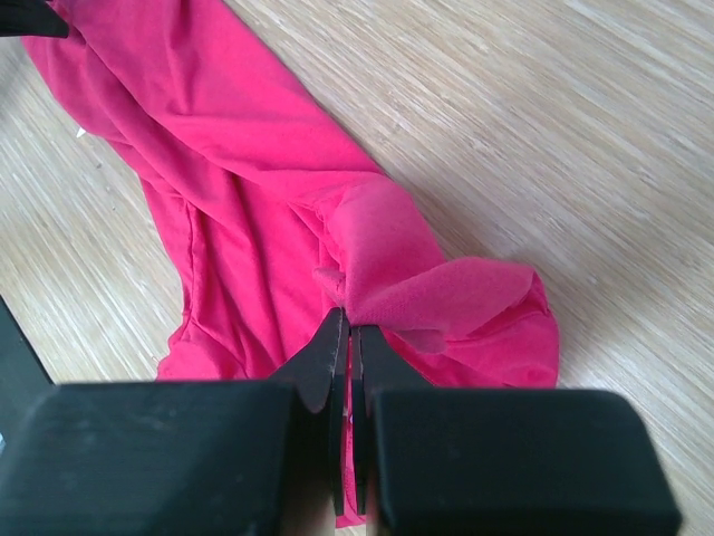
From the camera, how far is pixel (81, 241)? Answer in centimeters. 43 centimeters
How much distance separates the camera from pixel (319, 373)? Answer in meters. 0.09 meters
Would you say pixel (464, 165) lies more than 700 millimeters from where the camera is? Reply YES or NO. NO
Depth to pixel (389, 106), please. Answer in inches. 11 inches
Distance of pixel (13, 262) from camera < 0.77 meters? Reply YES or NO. YES
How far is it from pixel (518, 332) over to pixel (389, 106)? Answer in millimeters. 165 millimeters
